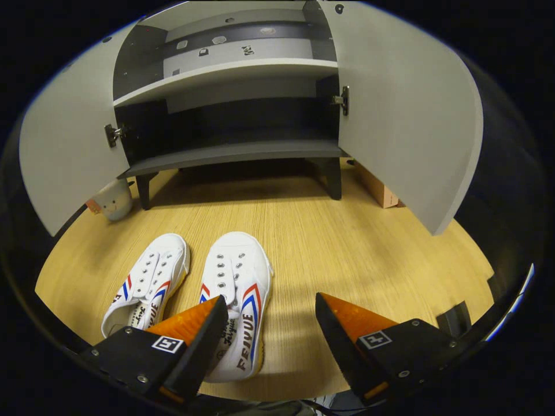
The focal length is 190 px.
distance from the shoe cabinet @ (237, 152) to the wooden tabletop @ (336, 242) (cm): 23.9
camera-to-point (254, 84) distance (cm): 42.7
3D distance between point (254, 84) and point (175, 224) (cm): 48.5
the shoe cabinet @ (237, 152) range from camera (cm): 30.5
